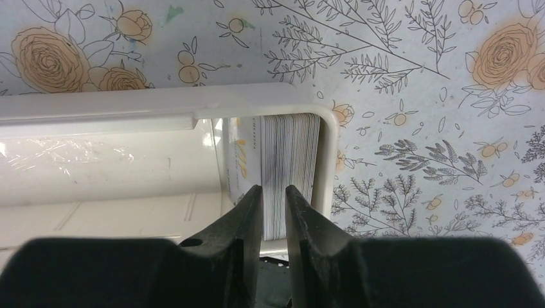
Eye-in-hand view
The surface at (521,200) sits 26 cm from the camera.
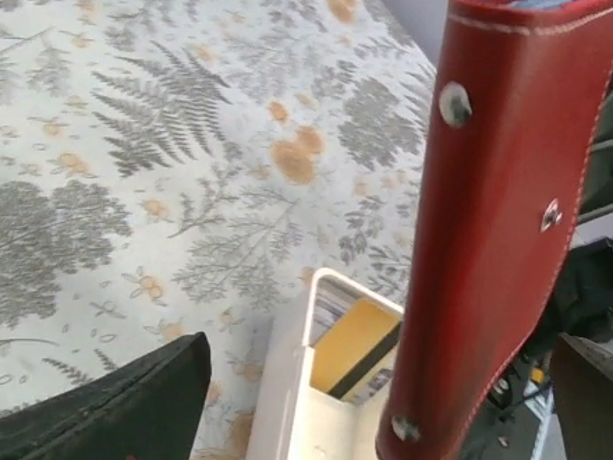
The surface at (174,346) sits 14 cm from the camera.
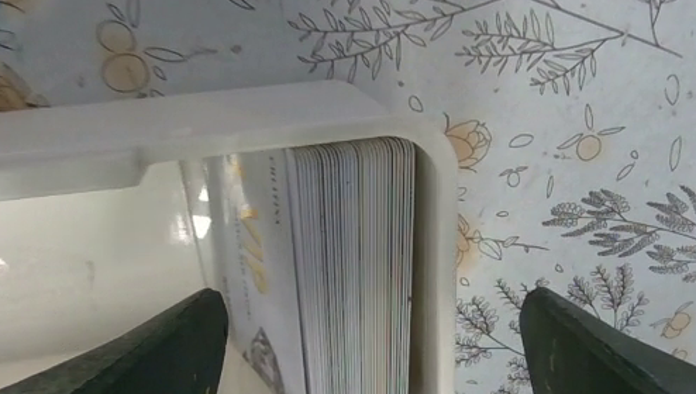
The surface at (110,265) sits 20 cm from the camera.
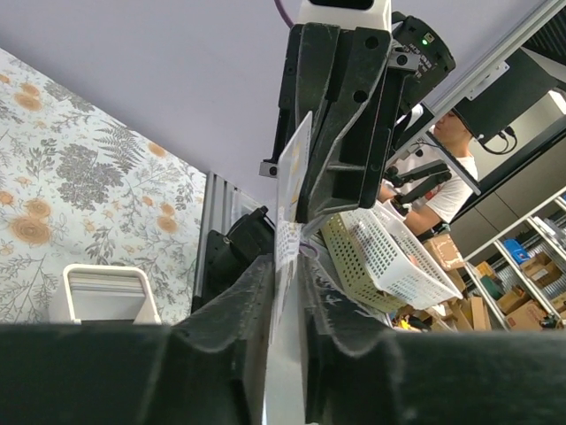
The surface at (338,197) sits 23 cm from the camera.
